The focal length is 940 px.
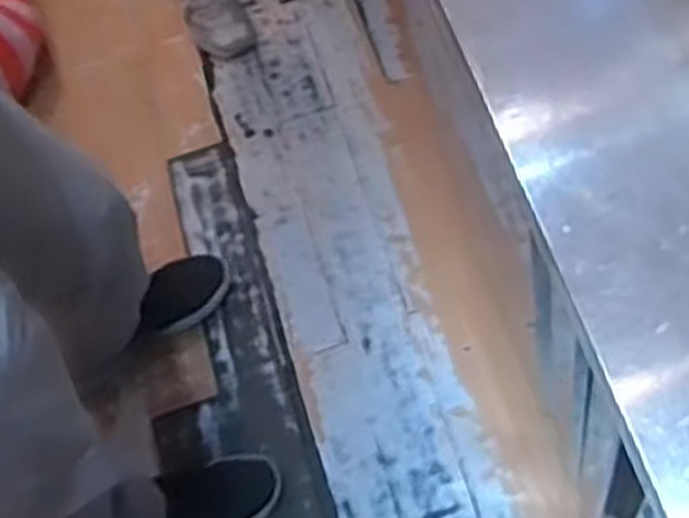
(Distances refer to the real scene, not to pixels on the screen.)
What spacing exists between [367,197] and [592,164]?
98.6cm

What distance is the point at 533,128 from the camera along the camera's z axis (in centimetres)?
71.5

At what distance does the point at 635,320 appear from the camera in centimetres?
64.2

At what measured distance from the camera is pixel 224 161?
1.749 m

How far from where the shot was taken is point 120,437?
1.559 metres

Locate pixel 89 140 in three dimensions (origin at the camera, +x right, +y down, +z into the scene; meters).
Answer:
(-0.456, -0.224, 1.826)

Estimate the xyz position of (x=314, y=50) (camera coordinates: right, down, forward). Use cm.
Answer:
(-5.7, -40.8, 184.6)

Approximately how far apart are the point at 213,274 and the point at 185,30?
51.1 cm

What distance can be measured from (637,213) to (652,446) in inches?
6.59

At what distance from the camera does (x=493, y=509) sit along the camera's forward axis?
139.5 centimetres

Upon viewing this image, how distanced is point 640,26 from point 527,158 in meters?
0.173

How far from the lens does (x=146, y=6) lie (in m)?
1.940

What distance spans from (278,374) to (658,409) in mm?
991

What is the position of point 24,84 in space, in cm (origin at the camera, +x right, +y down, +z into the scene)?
(-56.4, -32.1, 180.8)

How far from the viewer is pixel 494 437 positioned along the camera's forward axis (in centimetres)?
144.2

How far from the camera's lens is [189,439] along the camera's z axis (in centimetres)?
153.8

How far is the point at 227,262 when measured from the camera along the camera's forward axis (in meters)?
1.667

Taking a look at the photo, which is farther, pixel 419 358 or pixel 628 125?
pixel 419 358

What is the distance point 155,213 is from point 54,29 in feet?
1.702
